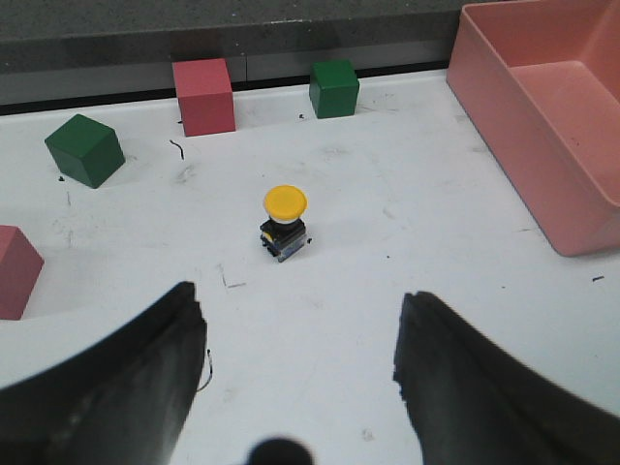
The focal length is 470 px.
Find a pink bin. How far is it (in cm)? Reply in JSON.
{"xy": [535, 68], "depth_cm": 67.2}
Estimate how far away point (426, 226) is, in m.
0.50
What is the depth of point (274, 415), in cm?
37.9
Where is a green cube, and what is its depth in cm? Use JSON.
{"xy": [84, 149], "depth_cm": 46.8}
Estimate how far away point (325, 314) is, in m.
0.43
